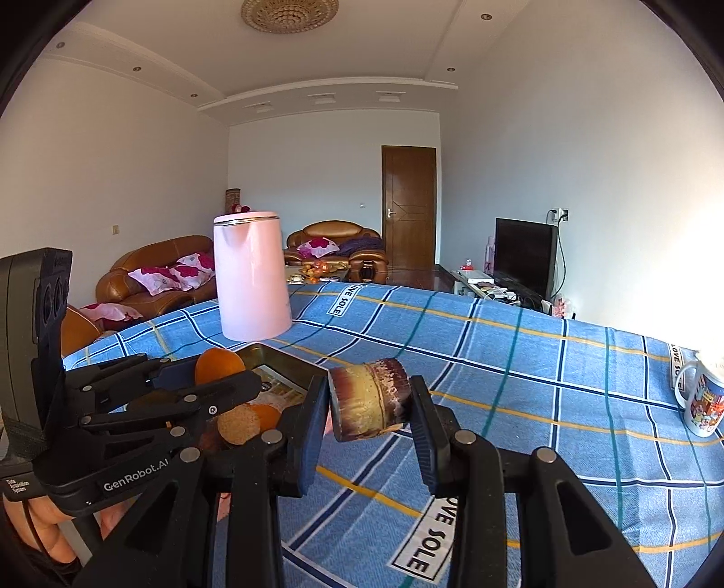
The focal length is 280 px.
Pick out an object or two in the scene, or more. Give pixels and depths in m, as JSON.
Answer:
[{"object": "tray", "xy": [290, 362], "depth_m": 0.318}]

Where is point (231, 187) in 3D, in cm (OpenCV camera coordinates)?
(-227.1, -210.7, 397.5)

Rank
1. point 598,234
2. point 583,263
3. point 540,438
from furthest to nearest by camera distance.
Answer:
point 583,263
point 598,234
point 540,438

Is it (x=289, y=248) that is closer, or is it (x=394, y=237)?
(x=289, y=248)

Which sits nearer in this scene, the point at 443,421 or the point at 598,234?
the point at 443,421

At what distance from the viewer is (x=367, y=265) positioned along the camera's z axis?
11.112 feet

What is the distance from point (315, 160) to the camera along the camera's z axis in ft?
12.783

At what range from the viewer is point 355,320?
483 millimetres

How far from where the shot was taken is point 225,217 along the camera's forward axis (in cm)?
38.8

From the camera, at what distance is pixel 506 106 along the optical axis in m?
1.678

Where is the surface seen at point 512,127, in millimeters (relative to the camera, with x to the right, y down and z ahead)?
(1217, -1520, 1679)

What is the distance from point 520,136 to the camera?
1611 millimetres

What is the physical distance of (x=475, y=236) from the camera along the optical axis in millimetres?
2890

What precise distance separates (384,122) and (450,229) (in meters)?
2.063

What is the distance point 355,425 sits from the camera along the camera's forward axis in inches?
3.93

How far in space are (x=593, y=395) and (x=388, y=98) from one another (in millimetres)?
4390

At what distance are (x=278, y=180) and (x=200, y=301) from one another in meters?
2.770

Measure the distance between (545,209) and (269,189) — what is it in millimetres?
3961
